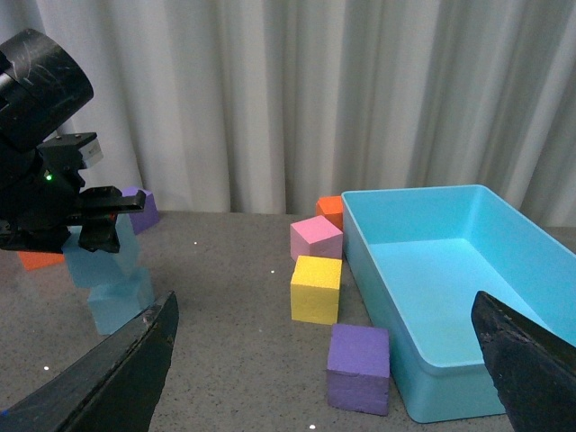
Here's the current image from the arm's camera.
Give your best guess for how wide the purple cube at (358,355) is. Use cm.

5.6

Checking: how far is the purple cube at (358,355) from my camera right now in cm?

34.3

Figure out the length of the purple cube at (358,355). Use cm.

8.1

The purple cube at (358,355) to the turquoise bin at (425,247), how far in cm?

31.3

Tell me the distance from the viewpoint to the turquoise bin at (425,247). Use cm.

59.8

